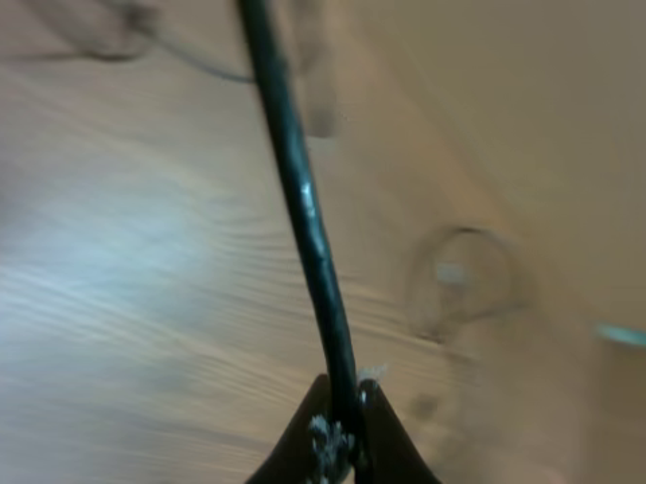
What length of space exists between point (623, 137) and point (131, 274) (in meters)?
0.544

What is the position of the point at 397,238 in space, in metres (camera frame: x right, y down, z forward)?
(0.097, -0.004, 0.563)

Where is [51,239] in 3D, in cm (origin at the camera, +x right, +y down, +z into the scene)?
(-18.7, -0.1, 31.3)

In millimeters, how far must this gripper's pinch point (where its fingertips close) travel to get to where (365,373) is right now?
460

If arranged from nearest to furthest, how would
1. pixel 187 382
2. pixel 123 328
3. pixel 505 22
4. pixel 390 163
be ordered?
1. pixel 123 328
2. pixel 187 382
3. pixel 505 22
4. pixel 390 163

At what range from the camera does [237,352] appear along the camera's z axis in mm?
414

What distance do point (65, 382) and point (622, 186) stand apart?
67.1 cm

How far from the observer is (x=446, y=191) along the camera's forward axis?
633 mm

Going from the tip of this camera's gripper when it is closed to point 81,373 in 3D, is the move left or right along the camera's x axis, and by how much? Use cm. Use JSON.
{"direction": "left", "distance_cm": 18.1}

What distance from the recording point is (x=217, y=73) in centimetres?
39.0

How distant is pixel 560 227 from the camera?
739 mm

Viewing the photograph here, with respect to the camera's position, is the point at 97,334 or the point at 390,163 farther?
the point at 390,163

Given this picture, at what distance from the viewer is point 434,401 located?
63.8 cm

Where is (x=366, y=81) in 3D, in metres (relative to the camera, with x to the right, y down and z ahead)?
(0.052, -0.190, 0.514)

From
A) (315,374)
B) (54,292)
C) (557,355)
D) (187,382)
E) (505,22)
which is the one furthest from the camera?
(557,355)

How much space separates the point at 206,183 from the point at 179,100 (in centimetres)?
7.1

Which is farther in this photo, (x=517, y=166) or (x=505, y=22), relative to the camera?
(x=517, y=166)

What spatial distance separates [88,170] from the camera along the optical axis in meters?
0.326

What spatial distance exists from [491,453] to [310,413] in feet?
2.750

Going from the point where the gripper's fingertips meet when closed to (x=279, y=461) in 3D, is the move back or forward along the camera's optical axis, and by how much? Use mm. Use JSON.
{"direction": "back", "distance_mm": 36}

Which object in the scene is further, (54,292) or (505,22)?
(505,22)

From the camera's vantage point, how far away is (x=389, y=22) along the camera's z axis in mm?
471

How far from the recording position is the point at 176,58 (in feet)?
1.197

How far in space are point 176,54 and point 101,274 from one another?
0.186 m

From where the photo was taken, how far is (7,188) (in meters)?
0.296

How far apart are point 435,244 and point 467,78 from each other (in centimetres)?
22.8

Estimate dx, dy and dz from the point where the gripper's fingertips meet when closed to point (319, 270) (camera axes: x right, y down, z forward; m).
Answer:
(-0.006, -0.028, 0.000)
